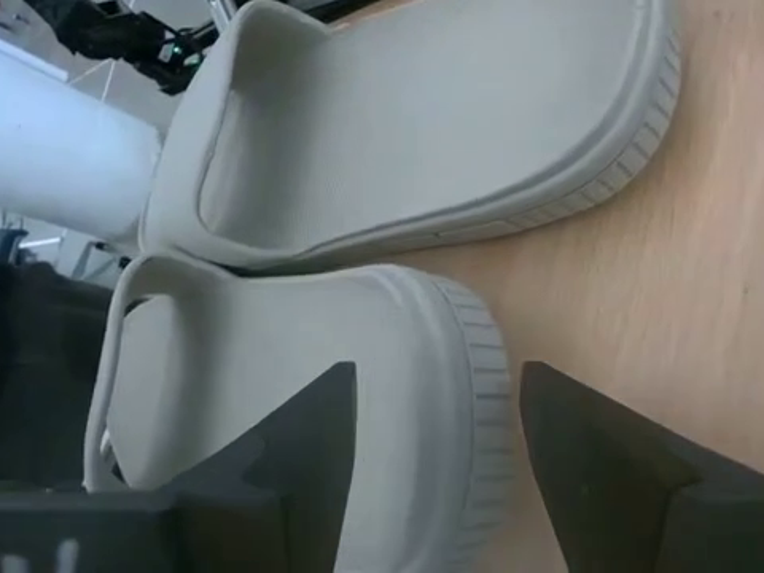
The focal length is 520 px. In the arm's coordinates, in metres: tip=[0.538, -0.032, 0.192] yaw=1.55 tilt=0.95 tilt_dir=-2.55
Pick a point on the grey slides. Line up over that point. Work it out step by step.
Grey slides: at (368, 190)
Going straight down, the gripper lands at: (544, 405)
Gap right in the image: about -0.039 m
Gap up in the image: about 0.069 m
Image right, in the arm's axes = (cos(yaw), sin(yaw)) = (cos(1.55), sin(1.55)) = (0.021, 1.000)
Image up, in the arm's axes = (-sin(yaw), cos(yaw)) = (-1.000, 0.021)
Move = gap right * image right + gap up * image up = -0.039 * (0.021, 1.000) + 0.069 * (-1.000, 0.021) = (-0.070, -0.038) m
Target = tip + move = (0.538, -0.032) + (-0.070, -0.038) = (0.468, -0.070) m
Distance to move = sqrt((-0.070)^2 + (-0.038)^2) = 0.080 m
Lined up before moving (within 0.02 m)? 0.080 >= 0.02, so no
